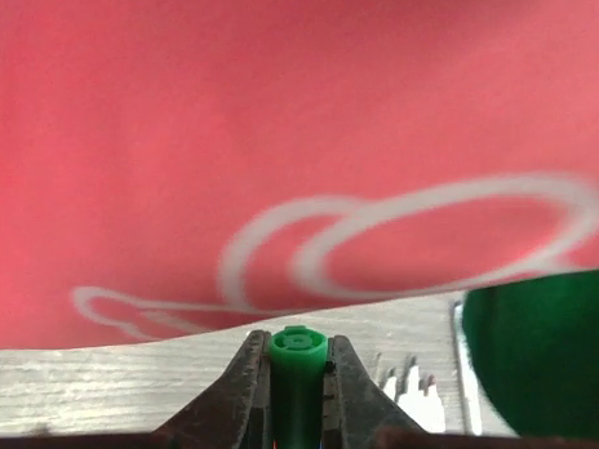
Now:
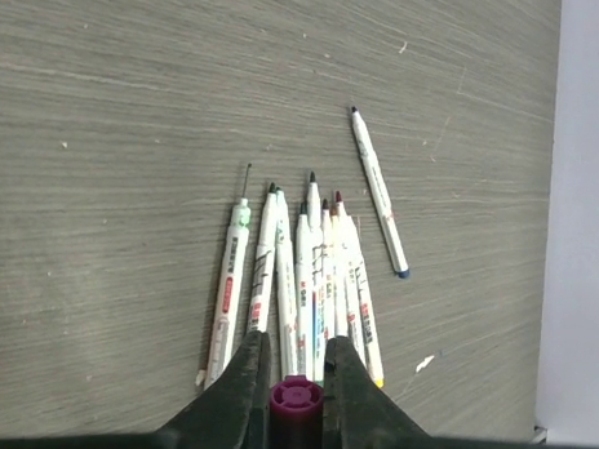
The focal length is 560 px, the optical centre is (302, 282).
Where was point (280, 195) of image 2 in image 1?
[392, 379]
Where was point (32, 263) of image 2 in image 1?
hidden
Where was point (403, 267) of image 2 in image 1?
hidden
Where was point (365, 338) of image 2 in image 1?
out of view
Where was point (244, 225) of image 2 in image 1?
hidden
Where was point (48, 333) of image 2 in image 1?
out of view
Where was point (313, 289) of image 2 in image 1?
out of view
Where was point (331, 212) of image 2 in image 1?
[426, 392]
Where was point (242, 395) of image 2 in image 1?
on the gripper
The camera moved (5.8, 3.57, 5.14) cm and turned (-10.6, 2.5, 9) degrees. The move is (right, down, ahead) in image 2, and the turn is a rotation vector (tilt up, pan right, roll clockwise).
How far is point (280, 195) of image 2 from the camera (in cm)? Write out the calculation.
Same point in image 1: (392, 379)
Lens distortion: small
Without the rotation = (392, 379) rotated by (10.6, -2.5, -9) degrees = (372, 262)
Parallax in x = 372 - 280 = 92 px
Pixels from centre = 372 - 302 = 70 px
Depth = (focal length * move right - pixels from centre * move ahead) / parallax = (560 * 5.8 - 70 * 5.14) / 92 = (3248 - 359.8) / 92 = 2888.2 / 92 = 31.4 cm
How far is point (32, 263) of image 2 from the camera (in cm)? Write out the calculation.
Same point in image 1: hidden, so can't triangulate
Depth by eye: about 22.0 cm
